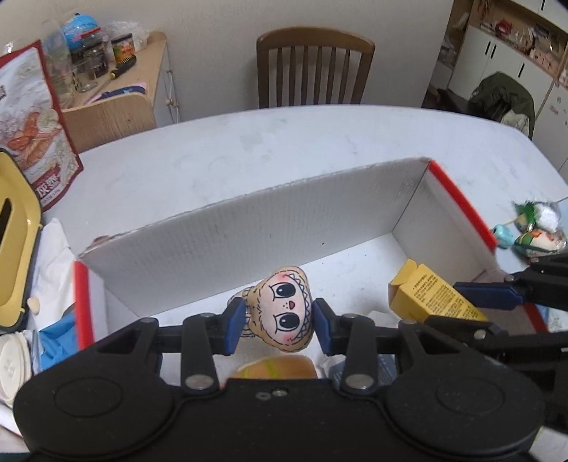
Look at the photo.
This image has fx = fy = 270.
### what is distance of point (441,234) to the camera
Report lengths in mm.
215 mm

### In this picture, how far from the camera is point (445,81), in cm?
210.4 cm

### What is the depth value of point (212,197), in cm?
30.6 cm

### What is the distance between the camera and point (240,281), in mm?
233 mm

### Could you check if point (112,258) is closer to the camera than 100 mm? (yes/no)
no

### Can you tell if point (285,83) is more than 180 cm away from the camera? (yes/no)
no

